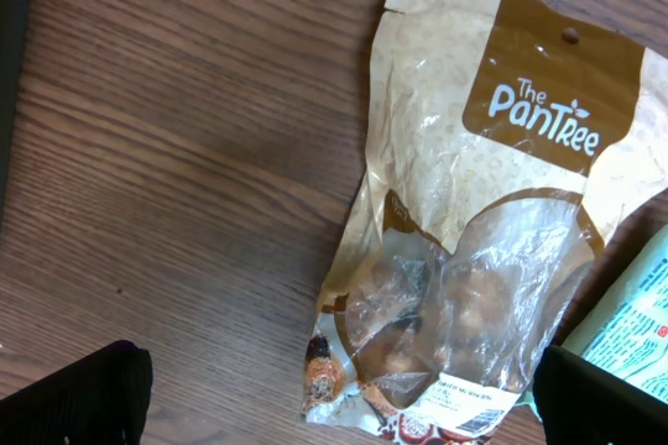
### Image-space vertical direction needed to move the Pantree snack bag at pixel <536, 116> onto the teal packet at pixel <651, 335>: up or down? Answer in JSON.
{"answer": "down"}

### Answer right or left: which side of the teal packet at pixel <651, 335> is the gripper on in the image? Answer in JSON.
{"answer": "left"}

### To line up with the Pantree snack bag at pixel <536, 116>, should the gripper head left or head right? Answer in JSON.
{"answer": "right"}

